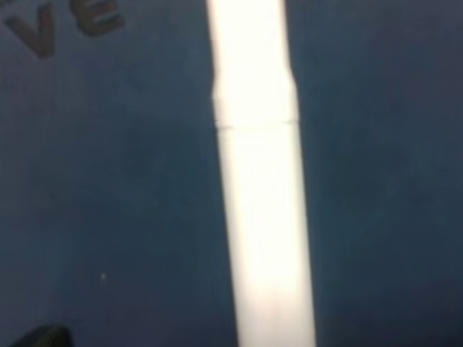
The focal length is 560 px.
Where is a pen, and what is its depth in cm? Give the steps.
Position in the image: (258, 211)
Edges: (225, 204), (304, 198)
Apparent span = sqrt((304 - 225)^2 + (204 - 198)^2) = 79 px
True span: about 1.7 cm
Distance = focal length * true span / apparent span = 560 * 1.7 / 79 = 12.1 cm
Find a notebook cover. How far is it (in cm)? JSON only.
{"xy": [419, 165], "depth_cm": 12.4}
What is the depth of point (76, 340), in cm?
12.6
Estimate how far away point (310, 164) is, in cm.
12.1
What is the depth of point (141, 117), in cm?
11.6
